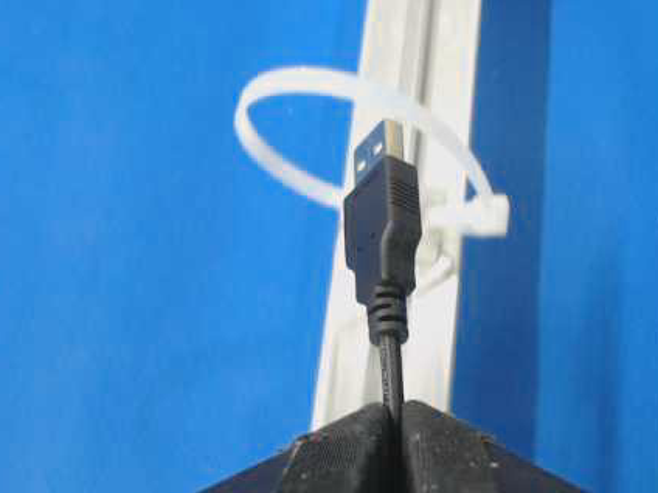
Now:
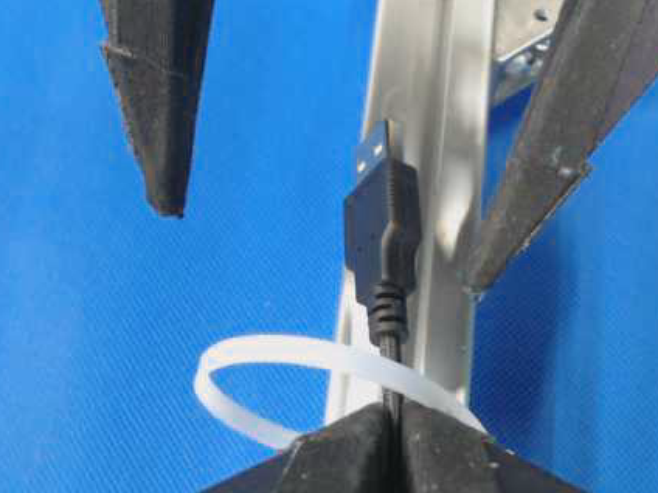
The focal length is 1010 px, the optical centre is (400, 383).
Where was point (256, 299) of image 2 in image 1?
[280, 111]
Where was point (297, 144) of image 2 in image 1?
out of view
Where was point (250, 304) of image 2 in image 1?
[275, 115]
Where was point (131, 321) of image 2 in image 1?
[169, 128]
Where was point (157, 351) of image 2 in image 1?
[193, 152]
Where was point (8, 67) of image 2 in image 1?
out of view
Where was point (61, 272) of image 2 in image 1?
[106, 87]
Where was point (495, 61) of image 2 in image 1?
out of view
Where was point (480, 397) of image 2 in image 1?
hidden
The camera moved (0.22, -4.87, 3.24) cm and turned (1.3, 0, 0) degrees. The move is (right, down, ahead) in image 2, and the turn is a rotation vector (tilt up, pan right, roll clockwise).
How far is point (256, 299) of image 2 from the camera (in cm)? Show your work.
In image 1: (280, 111)
Lens distortion: small
With the camera's turn undone = (280, 111) rotated by (-1.3, 0, 0) degrees = (281, 135)
Parallax in y = 135 - 299 = -164 px
Pixels from centre = 135 - 383 = -248 px
Depth = (focal length * move down - pixels from centre * move ahead) / parallax = (1010 * (-4.87) - (-248) * 3.24) / (-164) = (-4918.7 - (-803.52)) / (-164) = -4115.18 / (-164) = 25.1 cm
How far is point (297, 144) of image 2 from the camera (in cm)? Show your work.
In image 1: out of view, so can't triangulate
Depth ~ 27.2 cm
